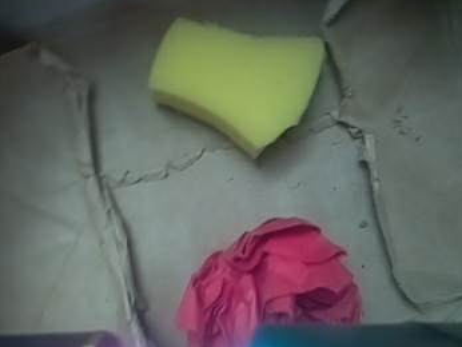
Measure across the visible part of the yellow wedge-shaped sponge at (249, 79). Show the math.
True size ~ 5.3 cm
Edge pixels: (164, 37), (305, 107)
Size in the image = sqrt((305 - 164)**2 + (107 - 37)**2) = 157 px
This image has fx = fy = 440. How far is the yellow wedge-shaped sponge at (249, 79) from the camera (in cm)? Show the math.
Depth = focal length * true size / size in the image = 440 * 5.3 / 157 = 14.9 cm
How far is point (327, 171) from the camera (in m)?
0.173
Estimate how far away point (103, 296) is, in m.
0.166
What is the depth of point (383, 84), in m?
0.171
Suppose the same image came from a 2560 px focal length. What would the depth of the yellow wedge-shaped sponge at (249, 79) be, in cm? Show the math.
Depth = focal length * true size / size in the image = 2560 * 5.3 / 157 = 86.4 cm
